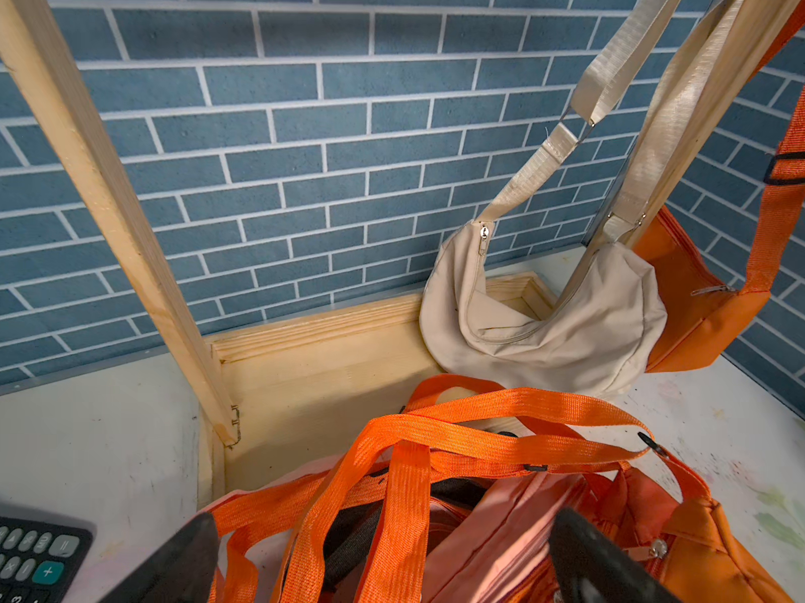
If the orange bag at (712,310) were knocked straight sideways toward the farther of the photo's left and right edges, which edge would it head for, left or right?
Answer:
left
Were the strap at (611,72) dragged directly toward the gripper, would it drift right or left in this view?
Answer:
left
